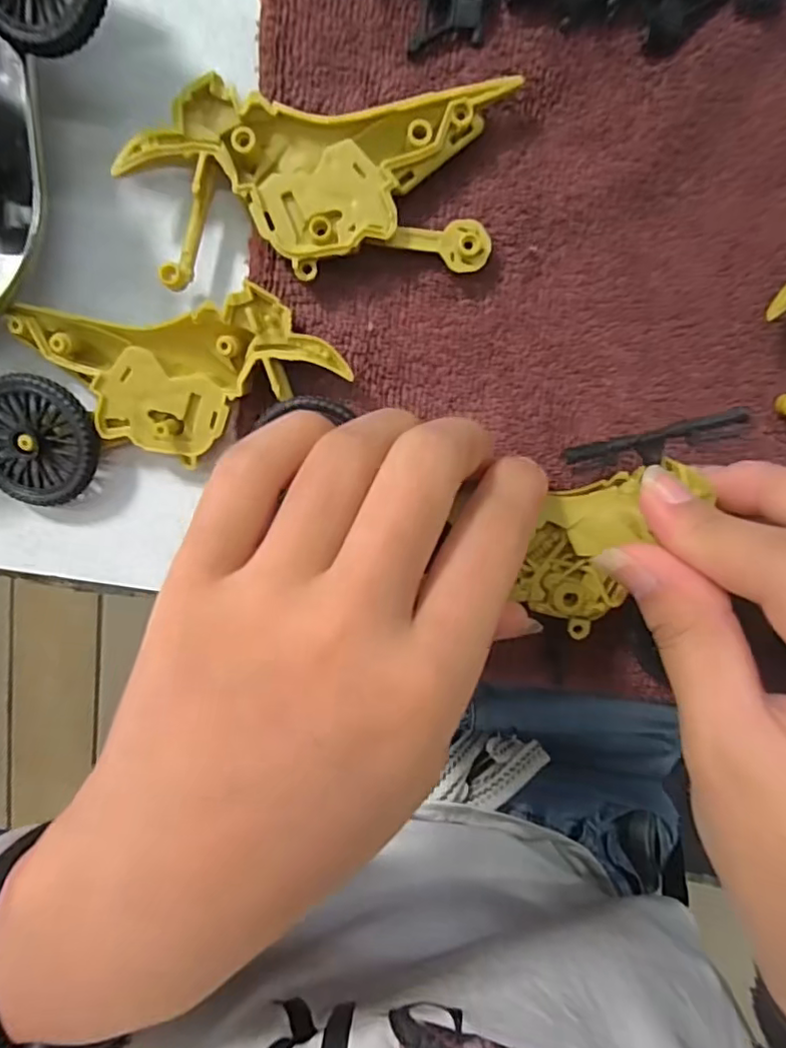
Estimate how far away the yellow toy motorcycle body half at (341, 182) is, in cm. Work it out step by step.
Edge pixels: (112, 174), (523, 80)
True size ≈ 11.7 cm
Apparent size = sqrt((523 - 112)^2 + (174 - 80)^2) = 422 px
Focal length ≈ 590 px
Depth = focal length * true size / apparent size = 590 * 11.7 / 422 = 16.4 cm
